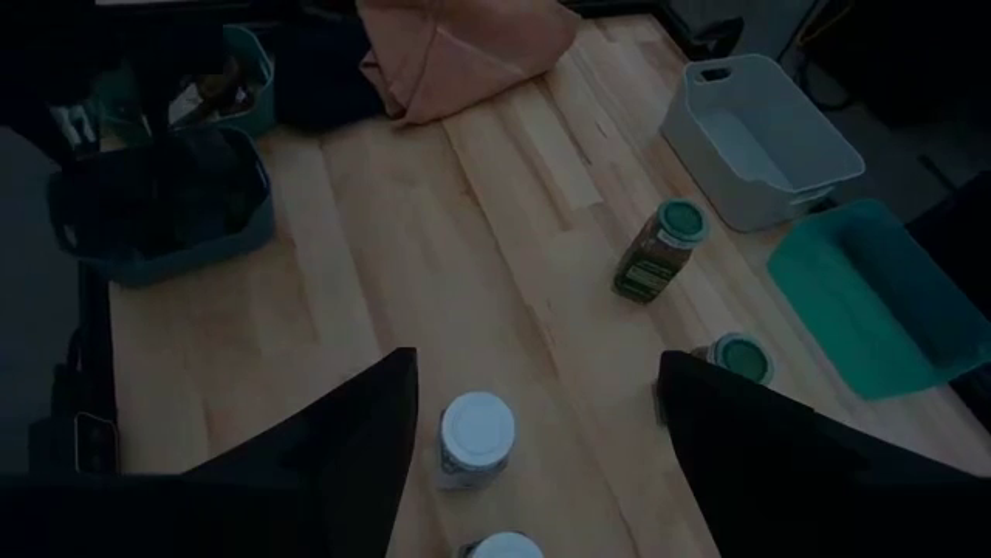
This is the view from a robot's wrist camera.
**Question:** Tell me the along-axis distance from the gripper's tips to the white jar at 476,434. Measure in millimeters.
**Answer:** 154 millimeters.

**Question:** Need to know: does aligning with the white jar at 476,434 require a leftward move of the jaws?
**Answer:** Yes.

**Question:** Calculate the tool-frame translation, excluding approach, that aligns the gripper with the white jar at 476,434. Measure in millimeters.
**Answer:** 25 millimeters left, then 135 millimeters down.

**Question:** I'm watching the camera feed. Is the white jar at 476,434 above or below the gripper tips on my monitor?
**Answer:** Below.

